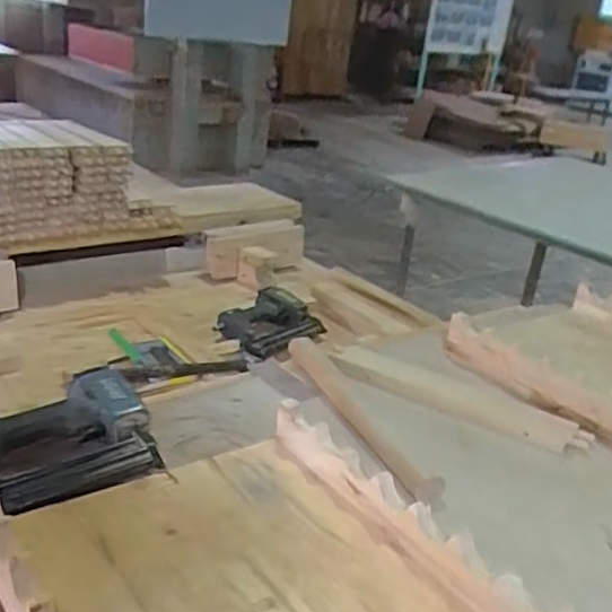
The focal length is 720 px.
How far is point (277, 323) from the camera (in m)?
1.425
